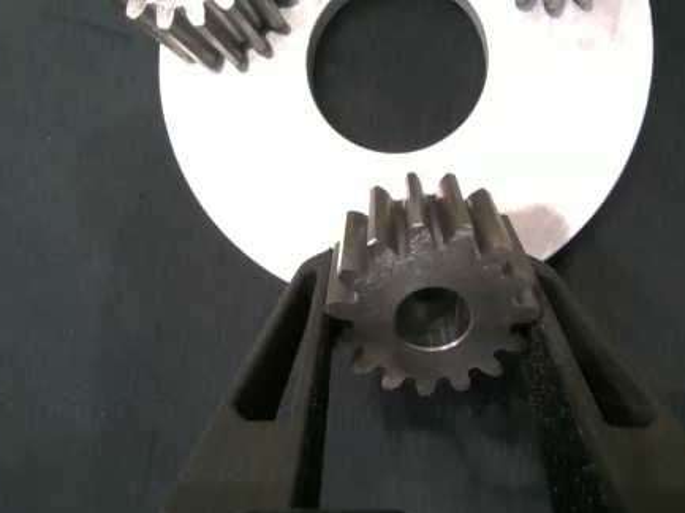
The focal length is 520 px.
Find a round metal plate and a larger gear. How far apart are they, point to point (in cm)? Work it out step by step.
Round metal plate: pixel (279, 174), depth ~ 14.7 cm
Larger gear: pixel (420, 317), depth ~ 10.9 cm
Gap across the image ~ 5.4 cm
Depth gap = 14.7 - 10.9 = 3.8 cm
Total distance = sqrt(gap across the image**2 + depth gap**2) = sqrt(5.4**2 + 3.8**2) = 6.6 cm
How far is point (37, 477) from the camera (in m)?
0.166
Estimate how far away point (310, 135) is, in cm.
14.6
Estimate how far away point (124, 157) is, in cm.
15.7
